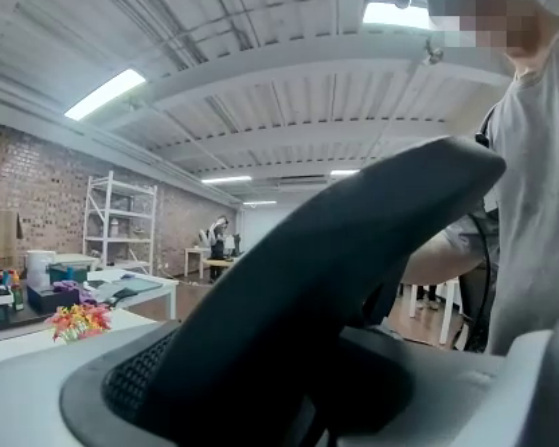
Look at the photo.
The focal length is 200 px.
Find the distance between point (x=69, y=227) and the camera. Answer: About 193cm
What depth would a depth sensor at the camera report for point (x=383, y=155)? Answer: About 430cm
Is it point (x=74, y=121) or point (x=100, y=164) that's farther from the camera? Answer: Point (x=100, y=164)
